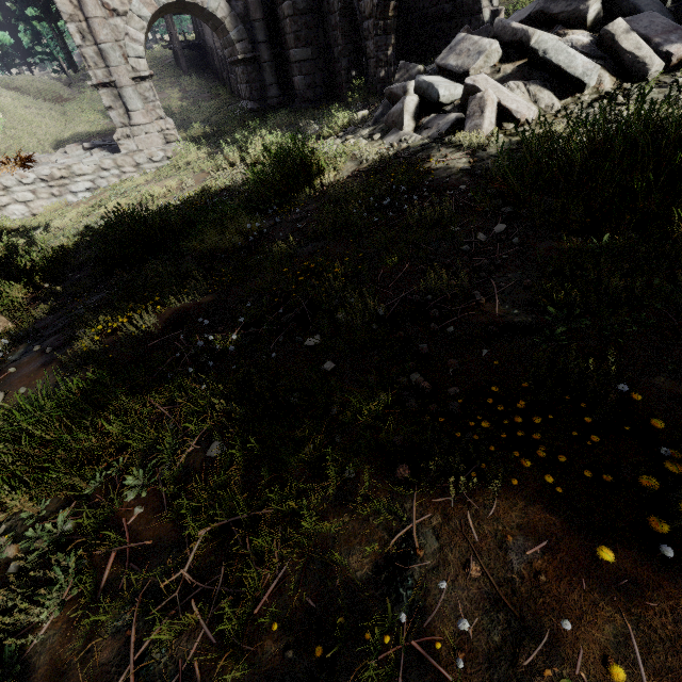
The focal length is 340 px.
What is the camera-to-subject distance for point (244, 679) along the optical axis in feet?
4.37

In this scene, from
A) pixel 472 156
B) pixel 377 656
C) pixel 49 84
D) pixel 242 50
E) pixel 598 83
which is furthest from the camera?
pixel 49 84

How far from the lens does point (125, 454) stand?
8.34ft

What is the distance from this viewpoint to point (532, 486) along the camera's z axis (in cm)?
148

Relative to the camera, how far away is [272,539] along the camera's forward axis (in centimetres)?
170

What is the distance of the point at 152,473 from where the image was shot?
232 cm

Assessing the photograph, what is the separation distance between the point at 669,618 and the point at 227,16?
18619 mm

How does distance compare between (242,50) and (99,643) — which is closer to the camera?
(99,643)

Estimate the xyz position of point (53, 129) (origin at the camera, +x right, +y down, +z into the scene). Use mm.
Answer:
(-16436, -12106, 19516)

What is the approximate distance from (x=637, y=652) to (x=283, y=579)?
4.19 feet

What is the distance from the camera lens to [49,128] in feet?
64.8

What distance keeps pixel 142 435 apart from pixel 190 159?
1212 centimetres

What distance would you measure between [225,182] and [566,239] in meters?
7.49

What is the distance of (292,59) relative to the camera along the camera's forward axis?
12859 millimetres

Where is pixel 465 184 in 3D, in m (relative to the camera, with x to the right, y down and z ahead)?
(1.47, -1.85, 4.04)

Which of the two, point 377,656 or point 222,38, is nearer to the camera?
point 377,656

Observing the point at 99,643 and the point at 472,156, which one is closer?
the point at 99,643

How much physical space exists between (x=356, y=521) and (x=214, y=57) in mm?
32844

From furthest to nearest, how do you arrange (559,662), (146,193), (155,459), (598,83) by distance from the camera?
(146,193) → (598,83) → (155,459) → (559,662)

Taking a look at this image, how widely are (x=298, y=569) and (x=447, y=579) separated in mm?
647

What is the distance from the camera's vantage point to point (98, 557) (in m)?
1.97

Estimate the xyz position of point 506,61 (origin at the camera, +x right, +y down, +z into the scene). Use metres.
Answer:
(2.94, -4.96, 6.05)

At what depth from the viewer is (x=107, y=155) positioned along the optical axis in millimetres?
13469
